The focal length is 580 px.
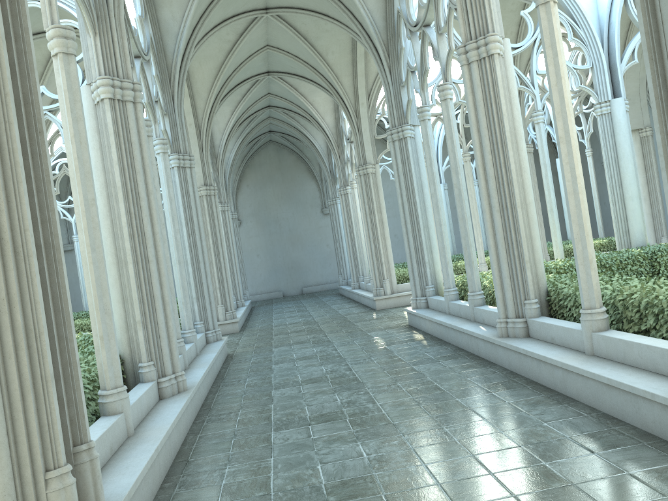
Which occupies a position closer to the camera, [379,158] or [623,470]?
[623,470]

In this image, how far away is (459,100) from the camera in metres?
12.0

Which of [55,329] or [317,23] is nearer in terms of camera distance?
[55,329]

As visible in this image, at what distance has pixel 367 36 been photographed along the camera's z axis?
38.9 feet

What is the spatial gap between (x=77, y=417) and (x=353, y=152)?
51.6 ft

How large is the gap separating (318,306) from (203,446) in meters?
14.2

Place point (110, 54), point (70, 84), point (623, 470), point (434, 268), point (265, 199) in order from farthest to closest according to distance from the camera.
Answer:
point (265, 199) → point (434, 268) → point (110, 54) → point (70, 84) → point (623, 470)

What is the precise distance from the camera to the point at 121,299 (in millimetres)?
6696

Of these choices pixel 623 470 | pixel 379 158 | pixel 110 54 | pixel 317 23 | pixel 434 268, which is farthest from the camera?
pixel 379 158

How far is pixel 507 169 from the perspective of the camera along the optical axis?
704 centimetres

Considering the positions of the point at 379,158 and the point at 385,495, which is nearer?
the point at 385,495

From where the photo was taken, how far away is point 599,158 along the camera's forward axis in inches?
1060

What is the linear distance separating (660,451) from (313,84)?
15.1 meters

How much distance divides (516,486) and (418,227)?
809 cm

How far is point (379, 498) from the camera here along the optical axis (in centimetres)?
395

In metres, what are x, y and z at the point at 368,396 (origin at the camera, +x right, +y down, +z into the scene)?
(0.40, 1.70, 6.73)

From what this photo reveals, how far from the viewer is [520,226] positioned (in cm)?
700

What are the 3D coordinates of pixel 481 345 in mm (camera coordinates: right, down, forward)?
(2014, 1294, 7887)

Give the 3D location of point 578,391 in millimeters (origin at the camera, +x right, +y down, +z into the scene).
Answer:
(2283, 1320, 5407)

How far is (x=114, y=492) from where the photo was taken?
12.5ft

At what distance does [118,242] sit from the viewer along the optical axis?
6624 mm

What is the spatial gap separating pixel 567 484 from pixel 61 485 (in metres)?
3.03

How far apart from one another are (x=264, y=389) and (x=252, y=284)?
20.9m
